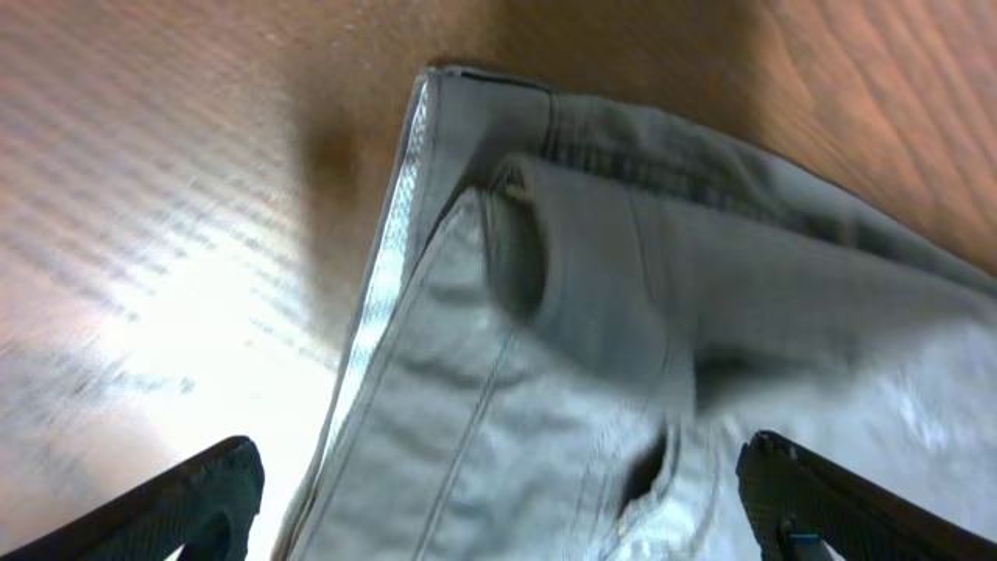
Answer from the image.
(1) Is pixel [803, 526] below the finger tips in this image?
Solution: Yes.
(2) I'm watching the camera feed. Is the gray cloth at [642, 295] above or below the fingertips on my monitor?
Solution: Above.
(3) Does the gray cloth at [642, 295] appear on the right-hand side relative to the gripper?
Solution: Yes.
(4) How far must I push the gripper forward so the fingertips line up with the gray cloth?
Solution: Approximately 9.0 cm.
